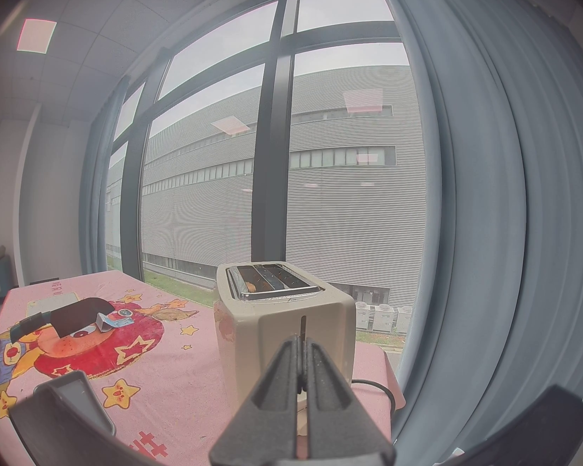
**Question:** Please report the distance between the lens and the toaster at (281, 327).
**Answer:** 12.9 centimetres

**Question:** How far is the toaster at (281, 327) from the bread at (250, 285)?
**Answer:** 8.9 centimetres

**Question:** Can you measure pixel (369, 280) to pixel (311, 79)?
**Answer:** 89.6 centimetres

